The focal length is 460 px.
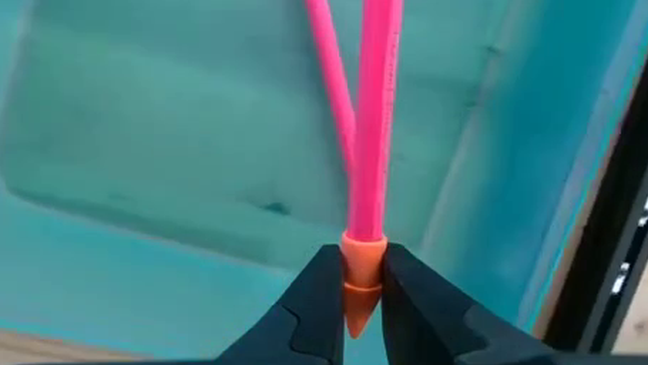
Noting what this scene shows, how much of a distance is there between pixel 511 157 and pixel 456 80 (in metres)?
0.044

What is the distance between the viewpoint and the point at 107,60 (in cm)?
16.6

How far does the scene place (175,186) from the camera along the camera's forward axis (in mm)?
178

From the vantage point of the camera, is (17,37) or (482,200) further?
(482,200)

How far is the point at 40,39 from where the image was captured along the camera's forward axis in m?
0.160

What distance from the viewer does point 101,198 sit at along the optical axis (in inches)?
6.84

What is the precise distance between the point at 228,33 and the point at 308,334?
13.5cm

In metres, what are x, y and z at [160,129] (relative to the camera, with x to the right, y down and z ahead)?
(-0.061, -0.020, 0.173)

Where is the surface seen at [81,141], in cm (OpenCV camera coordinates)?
(-8.9, -1.5, 16.9)

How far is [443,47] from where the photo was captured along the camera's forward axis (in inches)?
7.46

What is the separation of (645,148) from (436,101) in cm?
9.9

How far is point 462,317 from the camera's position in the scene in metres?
0.071

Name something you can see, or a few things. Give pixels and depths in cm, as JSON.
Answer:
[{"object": "shallow teal-green plastic bin", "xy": [143, 99], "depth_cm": 17.0}, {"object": "thin bright-pink pencil", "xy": [378, 86], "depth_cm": 9.4}]

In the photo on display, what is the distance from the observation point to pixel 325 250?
10.3cm

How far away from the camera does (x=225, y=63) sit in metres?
0.174

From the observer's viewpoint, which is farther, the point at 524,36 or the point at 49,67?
the point at 524,36

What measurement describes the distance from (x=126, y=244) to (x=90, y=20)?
0.083 metres
